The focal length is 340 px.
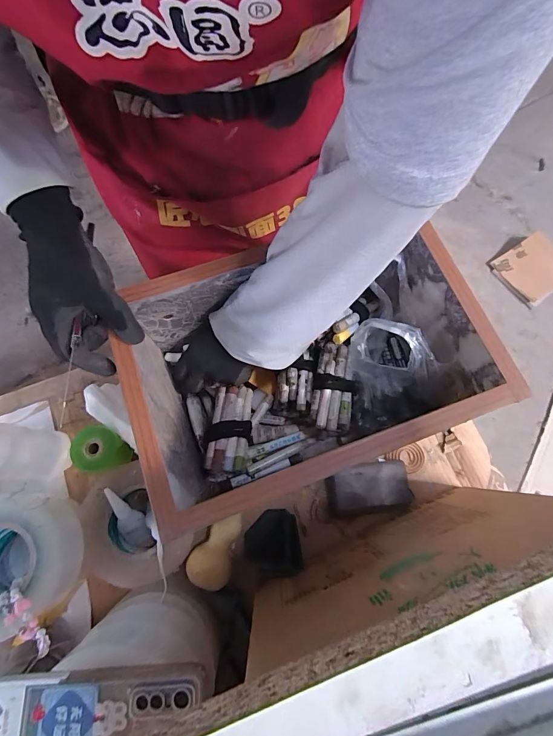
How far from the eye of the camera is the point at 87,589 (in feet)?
1.434

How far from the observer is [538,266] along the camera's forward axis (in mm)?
1204

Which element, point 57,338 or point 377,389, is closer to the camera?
point 57,338

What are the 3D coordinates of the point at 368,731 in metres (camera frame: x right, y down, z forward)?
(0.029, 0.116, 0.108)

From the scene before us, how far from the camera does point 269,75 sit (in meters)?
0.275

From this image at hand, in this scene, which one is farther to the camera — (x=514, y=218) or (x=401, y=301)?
(x=514, y=218)

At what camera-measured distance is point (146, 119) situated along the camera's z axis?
325 mm

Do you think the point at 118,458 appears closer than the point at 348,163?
No

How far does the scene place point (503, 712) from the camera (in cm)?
10.9

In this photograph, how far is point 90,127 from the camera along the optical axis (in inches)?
14.05

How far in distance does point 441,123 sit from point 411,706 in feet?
0.818

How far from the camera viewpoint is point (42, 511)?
15.24 inches

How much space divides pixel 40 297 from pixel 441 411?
36.5 cm

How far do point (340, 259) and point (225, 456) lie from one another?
0.258 metres

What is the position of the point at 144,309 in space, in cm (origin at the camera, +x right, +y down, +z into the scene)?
(-13.6, -6.0, 34.9)

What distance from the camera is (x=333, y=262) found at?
0.835 ft

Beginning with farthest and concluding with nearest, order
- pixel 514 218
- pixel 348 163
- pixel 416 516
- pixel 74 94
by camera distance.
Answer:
pixel 514 218, pixel 416 516, pixel 74 94, pixel 348 163

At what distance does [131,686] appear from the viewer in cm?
25.9

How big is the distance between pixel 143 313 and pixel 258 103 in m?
0.222

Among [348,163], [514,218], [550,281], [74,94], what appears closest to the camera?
[348,163]

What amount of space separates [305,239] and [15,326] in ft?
4.330

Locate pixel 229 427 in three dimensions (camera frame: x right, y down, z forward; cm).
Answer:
(-5.7, 7.2, 40.9)

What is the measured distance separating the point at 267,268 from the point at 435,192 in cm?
14.5
